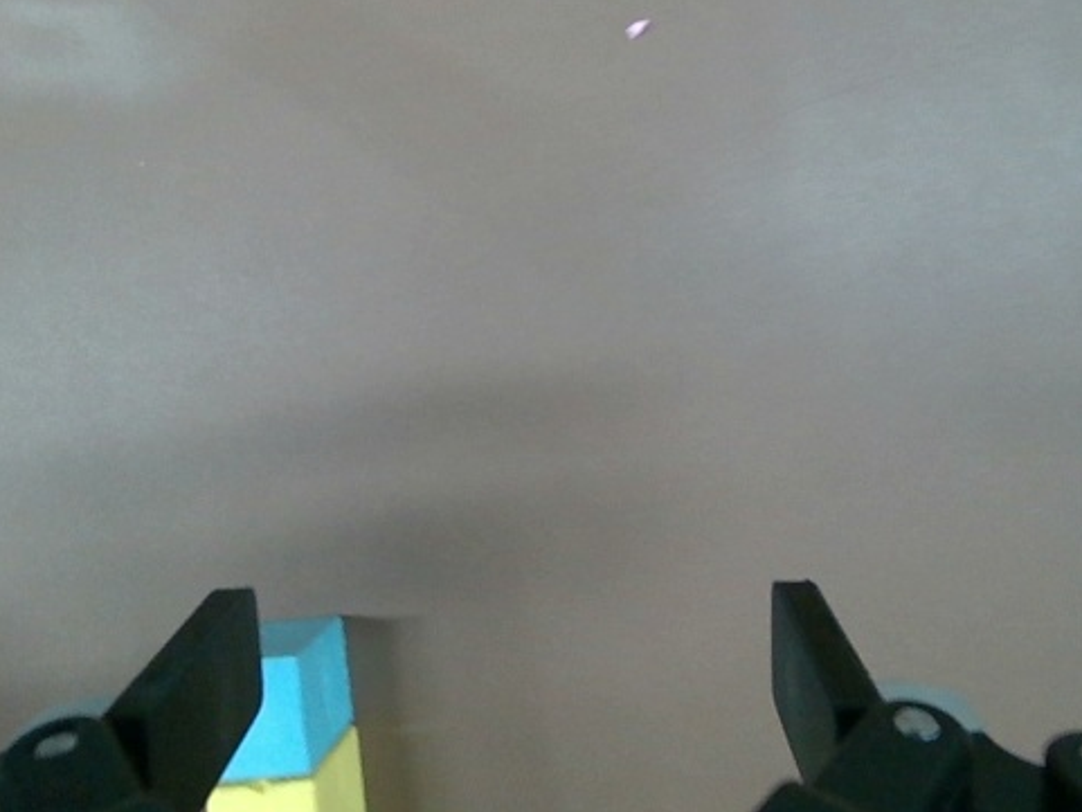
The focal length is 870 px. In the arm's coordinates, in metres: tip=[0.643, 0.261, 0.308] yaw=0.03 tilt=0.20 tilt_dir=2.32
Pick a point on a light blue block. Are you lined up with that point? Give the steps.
Light blue block: at (304, 718)
Spot straight below the gripper: (627, 405)
Offset right in the image ≈ -0.160 m
Offset up in the image ≈ -0.149 m
Image right, in the arm's axes = (cos(yaw), sin(yaw)) = (cos(0.03), sin(0.03)) = (1.000, 0.030)
Image up, in the arm's axes = (-sin(yaw), cos(yaw)) = (-0.030, 1.000)
Move = offset right × image right + offset up × image up = -0.160 × (1.000, 0.030) + (-0.149) × (-0.030, 1.000) = (-0.156, -0.154) m
New position = tip + move = (0.643, 0.261) + (-0.156, -0.154) = (0.487, 0.107) m
Distance to move = √((-0.156)² + (-0.154)²) = 0.219 m
Lined up (within 0.02 m)? 0.219 ≥ 0.02, so no
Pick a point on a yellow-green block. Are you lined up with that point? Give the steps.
Yellow-green block: at (343, 774)
Spot straight below the gripper: (627, 405)
Offset right in the image ≈ -0.154 m
Offset up in the image ≈ -0.194 m
Image right, in the arm's axes = (cos(yaw), sin(yaw)) = (cos(0.03), sin(0.03)) = (1.000, 0.030)
Image up, in the arm's axes = (-sin(yaw), cos(yaw)) = (-0.030, 1.000)
Move = offset right × image right + offset up × image up = -0.154 × (1.000, 0.030) + (-0.194) × (-0.030, 1.000) = (-0.148, -0.199) m
New position = tip + move = (0.643, 0.261) + (-0.148, -0.199) = (0.495, 0.062) m
Distance to move = √((-0.148)² + (-0.199)²) = 0.248 m
Lined up (within 0.02 m)? 0.248 ≥ 0.02, so no
